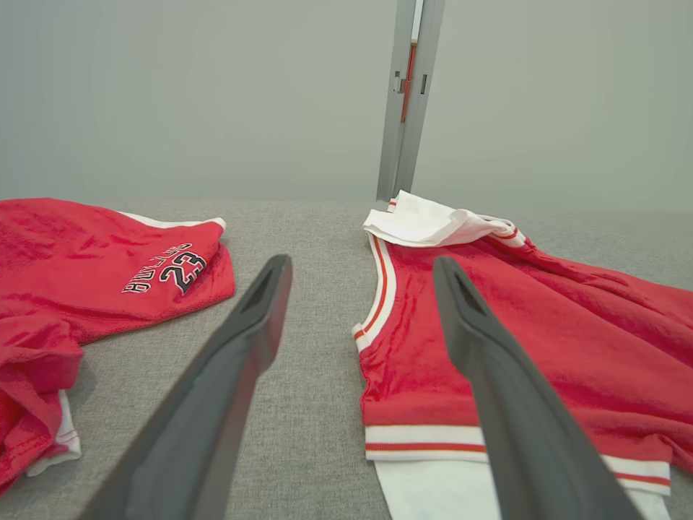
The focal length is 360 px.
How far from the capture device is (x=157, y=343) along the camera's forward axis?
0.235 metres

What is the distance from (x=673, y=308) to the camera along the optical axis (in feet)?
0.877

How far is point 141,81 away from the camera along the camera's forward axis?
0.603 metres

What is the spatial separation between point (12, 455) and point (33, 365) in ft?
0.134

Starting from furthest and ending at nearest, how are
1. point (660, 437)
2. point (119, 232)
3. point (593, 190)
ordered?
point (593, 190), point (119, 232), point (660, 437)

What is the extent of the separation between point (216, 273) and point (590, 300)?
0.976ft

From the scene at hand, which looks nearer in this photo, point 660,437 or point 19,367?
point 19,367

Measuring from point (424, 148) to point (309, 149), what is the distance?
236 millimetres

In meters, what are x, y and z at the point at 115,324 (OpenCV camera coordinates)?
(-0.156, 0.044, 0.236)

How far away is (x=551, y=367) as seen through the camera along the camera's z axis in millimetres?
222

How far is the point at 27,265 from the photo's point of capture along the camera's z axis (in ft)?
0.937

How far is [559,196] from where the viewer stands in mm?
809

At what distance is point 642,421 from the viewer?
19.3cm

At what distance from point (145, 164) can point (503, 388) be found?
0.780 metres

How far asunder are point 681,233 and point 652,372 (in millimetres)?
353

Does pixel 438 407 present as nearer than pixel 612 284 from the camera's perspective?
Yes

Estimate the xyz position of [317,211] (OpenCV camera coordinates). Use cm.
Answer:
(-3.4, -6.0, 42.5)

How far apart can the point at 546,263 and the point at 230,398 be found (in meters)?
0.299

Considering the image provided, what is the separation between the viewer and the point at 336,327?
0.256 m

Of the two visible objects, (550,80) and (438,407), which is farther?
(550,80)

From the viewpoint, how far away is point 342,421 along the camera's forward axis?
201mm

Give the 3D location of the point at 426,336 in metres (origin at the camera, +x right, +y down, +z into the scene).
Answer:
(0.055, 0.053, 0.243)

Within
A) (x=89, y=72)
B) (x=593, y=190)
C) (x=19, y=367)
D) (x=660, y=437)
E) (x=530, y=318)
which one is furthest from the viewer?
(x=593, y=190)
